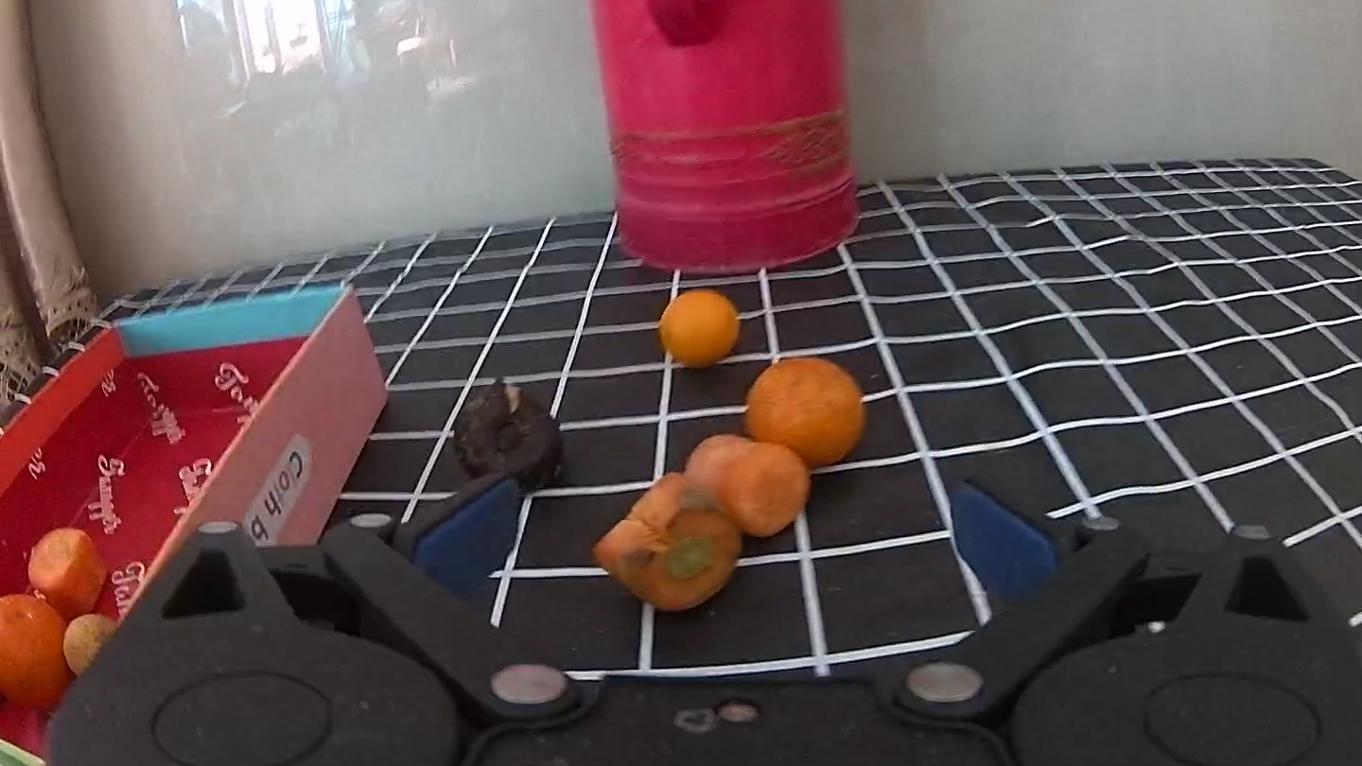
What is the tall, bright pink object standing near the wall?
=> It is a pink cylindrical container with a decorative band near its base.
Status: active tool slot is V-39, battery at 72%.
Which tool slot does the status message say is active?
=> The active tool slot is V-39.
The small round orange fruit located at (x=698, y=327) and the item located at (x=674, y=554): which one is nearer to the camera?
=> Should be the item located at (x=674, y=554).
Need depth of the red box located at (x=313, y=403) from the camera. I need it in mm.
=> Its depth is about 220 mm.
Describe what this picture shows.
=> A gripper faces a table covered with a black-and-white checked cloth, holding orange fruits, carrot-like pieces and a dark round object, with an open box on the left and a pink container at the back.
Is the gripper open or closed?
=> It is open.
